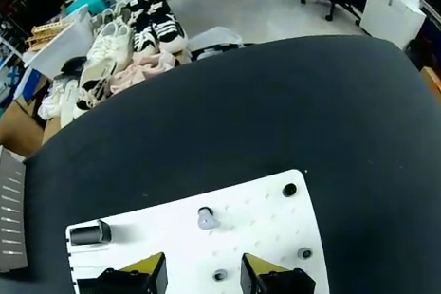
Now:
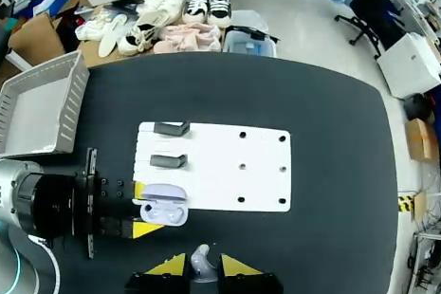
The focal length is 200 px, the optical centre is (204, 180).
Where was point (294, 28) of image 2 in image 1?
[267, 28]
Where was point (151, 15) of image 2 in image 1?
[94, 69]
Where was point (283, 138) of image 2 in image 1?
[291, 189]
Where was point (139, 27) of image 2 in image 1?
[84, 87]
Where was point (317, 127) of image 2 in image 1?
[346, 136]
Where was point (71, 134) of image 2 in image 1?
[19, 247]
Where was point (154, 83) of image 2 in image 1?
[75, 162]
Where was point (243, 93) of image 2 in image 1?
[194, 128]
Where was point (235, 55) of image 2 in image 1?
[172, 72]
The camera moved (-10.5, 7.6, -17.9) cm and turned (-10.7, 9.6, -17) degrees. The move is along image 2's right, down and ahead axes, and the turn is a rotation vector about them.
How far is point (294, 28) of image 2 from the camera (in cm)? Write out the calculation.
In image 1: (267, 28)
Lens distortion: too large to triangulate
Depth by eye ≈ 127.5 cm
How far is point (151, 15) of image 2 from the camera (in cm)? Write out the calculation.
In image 1: (94, 69)
Lens distortion: too large to triangulate
Depth by eye ≈ 55.4 cm
